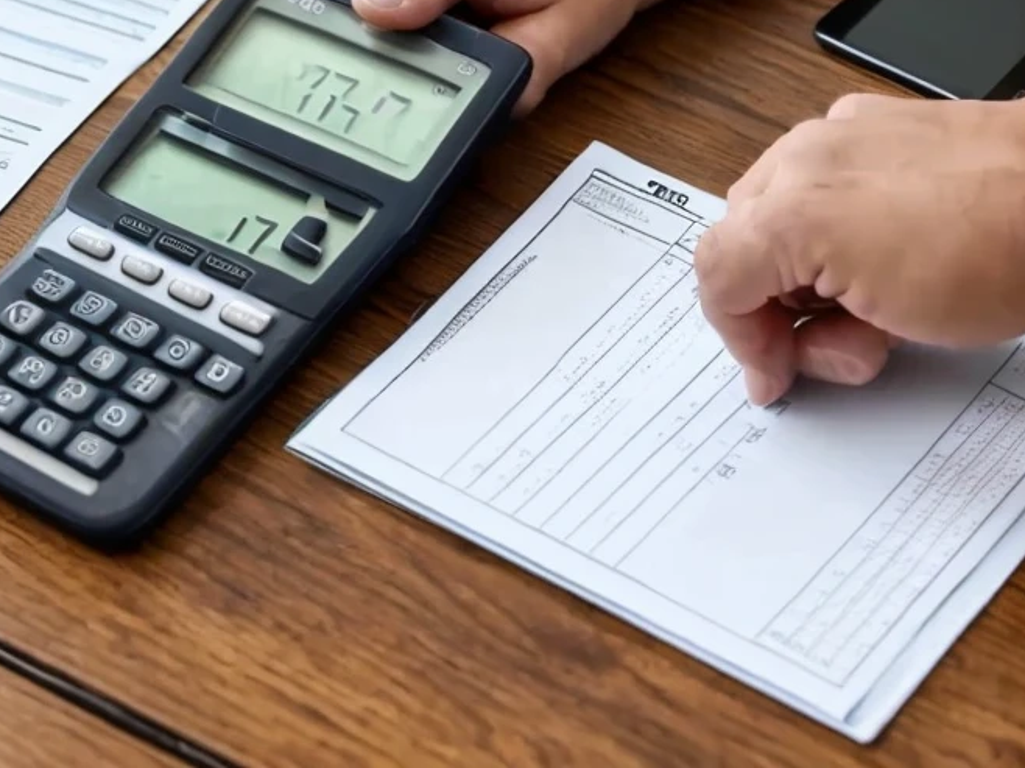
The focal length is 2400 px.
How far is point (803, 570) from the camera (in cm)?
67.3
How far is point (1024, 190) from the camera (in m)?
0.685
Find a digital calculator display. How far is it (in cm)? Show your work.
Location: (338, 80)
Endpoints: (220, 45), (457, 116)
Size in pixels = sqrt((457 - 220)**2 + (116 - 45)**2) = 247 px
Actual size ~ 7.9 cm
Depth = focal length * actual size / size in pixels = 2400 * 7.9 / 247 = 76.8 cm
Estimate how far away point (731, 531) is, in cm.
68.1
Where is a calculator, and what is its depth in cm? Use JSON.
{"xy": [204, 250], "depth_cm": 73.4}
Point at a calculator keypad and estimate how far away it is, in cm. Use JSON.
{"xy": [80, 371], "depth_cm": 70.4}
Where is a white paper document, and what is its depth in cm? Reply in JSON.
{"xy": [712, 475], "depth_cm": 69.5}
